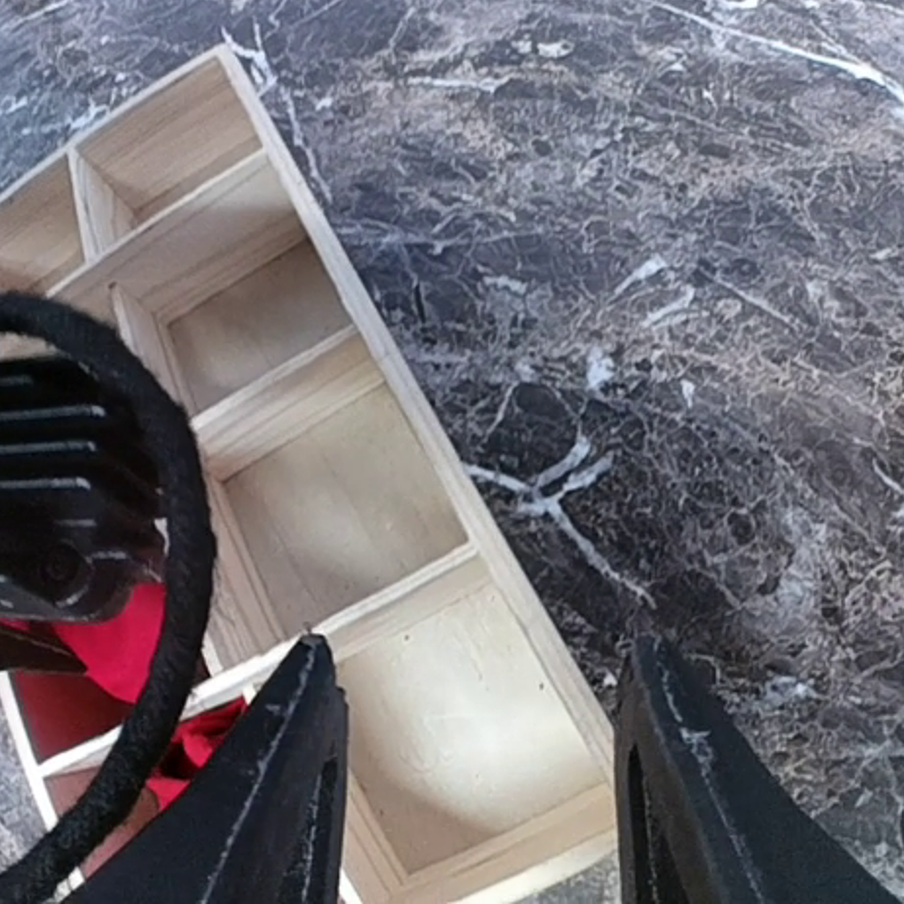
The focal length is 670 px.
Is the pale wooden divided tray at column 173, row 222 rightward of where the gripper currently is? No.
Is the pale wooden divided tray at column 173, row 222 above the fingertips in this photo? Yes.
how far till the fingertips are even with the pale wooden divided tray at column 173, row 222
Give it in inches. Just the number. 6.5
